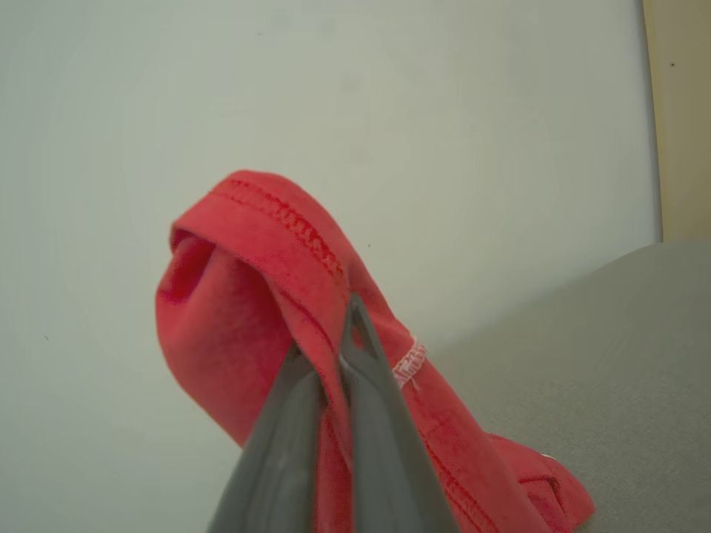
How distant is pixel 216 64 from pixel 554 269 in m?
0.81

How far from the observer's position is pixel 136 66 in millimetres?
546

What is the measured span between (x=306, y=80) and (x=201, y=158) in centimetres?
22.4

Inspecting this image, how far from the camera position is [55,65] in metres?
0.51

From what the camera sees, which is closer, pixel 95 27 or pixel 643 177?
pixel 95 27

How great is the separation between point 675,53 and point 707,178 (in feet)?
0.89

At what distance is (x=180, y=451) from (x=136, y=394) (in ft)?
0.46

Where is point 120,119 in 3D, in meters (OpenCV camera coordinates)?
(-0.360, -0.225, 0.548)

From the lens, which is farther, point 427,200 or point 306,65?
point 427,200

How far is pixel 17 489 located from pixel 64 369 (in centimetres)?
23.8

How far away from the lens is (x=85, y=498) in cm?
58.5

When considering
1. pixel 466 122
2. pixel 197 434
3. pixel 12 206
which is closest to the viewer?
pixel 12 206

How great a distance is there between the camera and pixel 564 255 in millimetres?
867

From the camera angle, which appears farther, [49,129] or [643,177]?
[643,177]

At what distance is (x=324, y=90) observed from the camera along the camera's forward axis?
0.64 metres

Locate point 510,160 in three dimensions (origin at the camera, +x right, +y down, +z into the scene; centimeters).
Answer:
(32.7, -22.6, 78.5)

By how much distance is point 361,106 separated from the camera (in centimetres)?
67.0

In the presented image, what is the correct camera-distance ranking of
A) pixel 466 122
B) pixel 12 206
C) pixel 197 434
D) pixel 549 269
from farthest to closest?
pixel 549 269 > pixel 466 122 > pixel 197 434 > pixel 12 206

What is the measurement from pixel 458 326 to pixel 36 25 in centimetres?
87.6

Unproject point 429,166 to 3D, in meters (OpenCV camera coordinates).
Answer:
(0.144, -0.198, 0.728)

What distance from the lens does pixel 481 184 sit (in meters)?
0.77

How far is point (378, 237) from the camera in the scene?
0.71 metres

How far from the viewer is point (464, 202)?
0.76 metres
